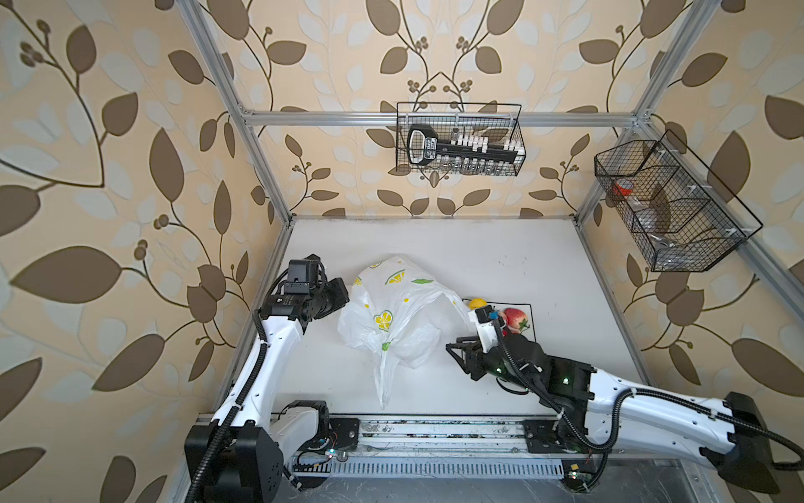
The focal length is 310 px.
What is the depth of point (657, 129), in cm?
88.1
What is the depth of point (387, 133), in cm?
99.1
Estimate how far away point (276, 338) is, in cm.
50.2
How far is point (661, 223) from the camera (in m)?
0.807
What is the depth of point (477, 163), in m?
0.898
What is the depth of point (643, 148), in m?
0.940
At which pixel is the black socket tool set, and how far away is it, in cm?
(424, 148), 86.4 cm
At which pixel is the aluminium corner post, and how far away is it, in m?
(592, 199), 1.171 m
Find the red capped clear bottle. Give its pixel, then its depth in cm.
(623, 187), 89.5 cm
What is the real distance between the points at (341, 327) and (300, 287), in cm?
21.5
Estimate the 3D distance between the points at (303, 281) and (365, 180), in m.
0.610
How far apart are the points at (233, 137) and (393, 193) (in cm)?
54.2
